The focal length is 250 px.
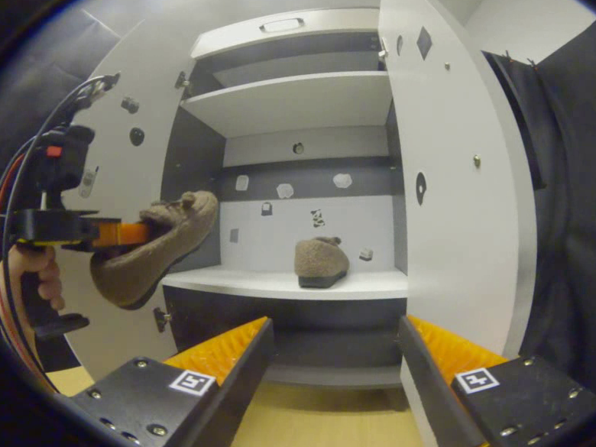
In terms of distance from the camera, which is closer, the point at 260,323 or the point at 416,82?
the point at 260,323

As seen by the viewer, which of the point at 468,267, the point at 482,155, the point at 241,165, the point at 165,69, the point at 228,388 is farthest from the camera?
the point at 241,165

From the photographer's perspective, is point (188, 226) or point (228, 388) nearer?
point (228, 388)

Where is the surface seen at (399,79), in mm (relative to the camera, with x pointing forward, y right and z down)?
(304, 151, -263)

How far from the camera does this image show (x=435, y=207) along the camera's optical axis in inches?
8.85

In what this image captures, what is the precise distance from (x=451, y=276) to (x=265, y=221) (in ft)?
1.857

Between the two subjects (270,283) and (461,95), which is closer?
(461,95)

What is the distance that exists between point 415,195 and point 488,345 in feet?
0.776

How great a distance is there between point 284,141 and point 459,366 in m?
0.722

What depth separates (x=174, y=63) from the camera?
404 mm

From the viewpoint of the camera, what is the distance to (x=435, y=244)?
0.226 meters

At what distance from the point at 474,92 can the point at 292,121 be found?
0.575m

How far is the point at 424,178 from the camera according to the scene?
0.832 ft

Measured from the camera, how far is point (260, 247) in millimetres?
696

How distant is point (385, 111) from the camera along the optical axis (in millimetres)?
540

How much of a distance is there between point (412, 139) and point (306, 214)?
41.7 centimetres

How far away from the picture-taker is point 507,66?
570 millimetres

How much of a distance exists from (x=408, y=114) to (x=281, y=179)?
0.450m

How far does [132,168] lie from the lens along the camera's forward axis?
14.43 inches

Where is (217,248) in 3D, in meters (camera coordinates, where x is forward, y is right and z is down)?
(0.713, -0.246, 0.086)

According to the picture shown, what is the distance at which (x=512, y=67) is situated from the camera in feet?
1.816

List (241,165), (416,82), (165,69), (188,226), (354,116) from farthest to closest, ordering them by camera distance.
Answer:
(241,165)
(354,116)
(165,69)
(188,226)
(416,82)

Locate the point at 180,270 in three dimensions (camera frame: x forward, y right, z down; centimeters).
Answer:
(53.9, -28.8, 12.8)
